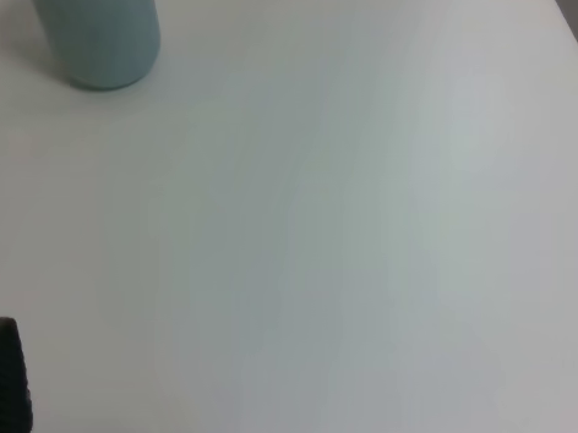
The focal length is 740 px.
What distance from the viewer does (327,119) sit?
1.536 feet

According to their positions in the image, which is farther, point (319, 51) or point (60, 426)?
point (319, 51)

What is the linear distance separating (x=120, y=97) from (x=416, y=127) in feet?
0.616

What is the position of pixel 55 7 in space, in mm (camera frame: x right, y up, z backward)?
(-128, 115, -414)

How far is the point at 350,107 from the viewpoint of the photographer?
0.475 metres

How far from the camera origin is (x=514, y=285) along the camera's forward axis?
1.309 feet

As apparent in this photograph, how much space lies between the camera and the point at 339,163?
44.7 cm

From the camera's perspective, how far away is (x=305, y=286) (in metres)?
0.395

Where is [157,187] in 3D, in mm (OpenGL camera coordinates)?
(-76, 17, -431)

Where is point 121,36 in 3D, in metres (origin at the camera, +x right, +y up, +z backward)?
(-0.098, 0.106, -0.439)

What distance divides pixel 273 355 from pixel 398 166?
14.4 cm

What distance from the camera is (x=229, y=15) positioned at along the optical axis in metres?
0.524

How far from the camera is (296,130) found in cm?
46.2

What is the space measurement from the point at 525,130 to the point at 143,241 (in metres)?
0.245

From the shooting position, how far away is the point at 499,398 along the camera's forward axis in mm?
361

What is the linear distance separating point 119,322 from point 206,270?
51 mm

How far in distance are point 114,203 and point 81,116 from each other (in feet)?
0.238

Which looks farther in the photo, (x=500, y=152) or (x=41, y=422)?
(x=500, y=152)

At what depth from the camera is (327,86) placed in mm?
485

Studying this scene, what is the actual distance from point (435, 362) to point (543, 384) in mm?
53
